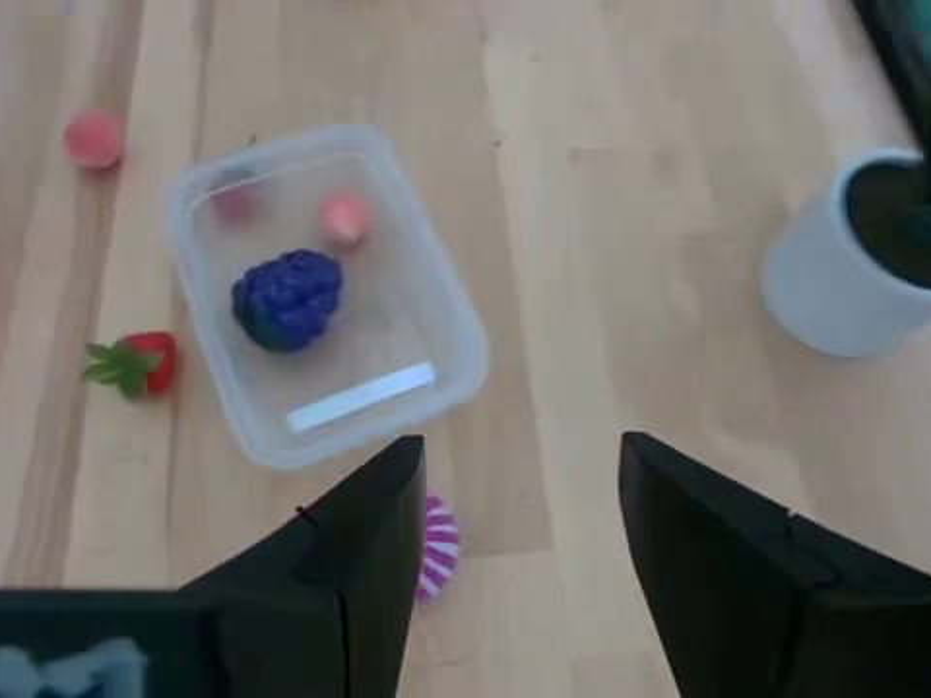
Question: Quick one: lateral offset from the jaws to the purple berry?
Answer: left 9.5 centimeters

